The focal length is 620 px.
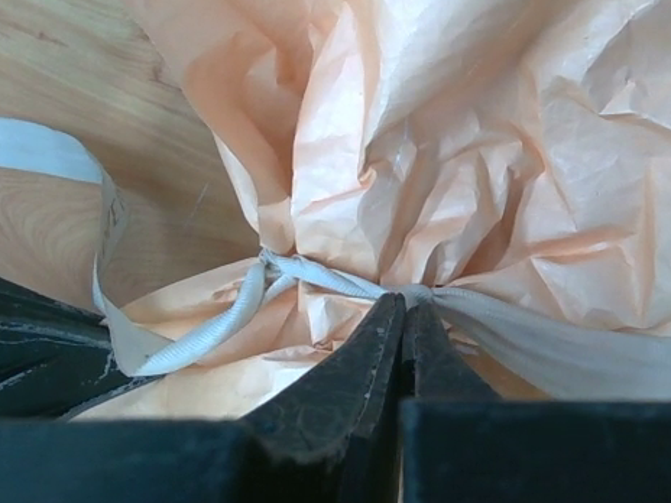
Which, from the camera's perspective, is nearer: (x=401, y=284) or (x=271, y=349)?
(x=401, y=284)

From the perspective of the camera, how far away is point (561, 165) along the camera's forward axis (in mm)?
152

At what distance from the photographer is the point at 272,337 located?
0.605 feet

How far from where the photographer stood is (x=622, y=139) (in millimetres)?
147

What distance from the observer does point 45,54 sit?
0.32 metres

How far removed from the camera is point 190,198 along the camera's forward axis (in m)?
0.28

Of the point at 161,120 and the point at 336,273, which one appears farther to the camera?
the point at 161,120

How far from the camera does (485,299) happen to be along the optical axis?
0.15 meters

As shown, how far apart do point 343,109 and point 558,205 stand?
0.06 metres

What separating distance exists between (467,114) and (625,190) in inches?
1.77

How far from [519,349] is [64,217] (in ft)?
0.78

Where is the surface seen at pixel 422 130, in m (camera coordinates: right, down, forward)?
(0.022, -0.031, 0.155)

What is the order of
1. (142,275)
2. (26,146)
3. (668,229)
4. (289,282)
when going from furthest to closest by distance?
(26,146) > (142,275) > (289,282) > (668,229)

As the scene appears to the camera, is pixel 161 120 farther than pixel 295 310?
Yes

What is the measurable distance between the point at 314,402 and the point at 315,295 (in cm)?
8.0

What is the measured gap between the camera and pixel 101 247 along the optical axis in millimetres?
293

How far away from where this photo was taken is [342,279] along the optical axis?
0.520ft

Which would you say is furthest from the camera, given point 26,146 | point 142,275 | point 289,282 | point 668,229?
point 26,146

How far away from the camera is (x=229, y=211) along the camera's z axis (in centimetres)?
27.0

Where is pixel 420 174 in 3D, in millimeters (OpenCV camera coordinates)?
(22, -20, 157)

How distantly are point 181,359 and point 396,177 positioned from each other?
0.287ft

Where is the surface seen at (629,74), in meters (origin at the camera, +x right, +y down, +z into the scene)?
(0.073, -0.044, 0.145)

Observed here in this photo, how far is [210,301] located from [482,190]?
0.11m
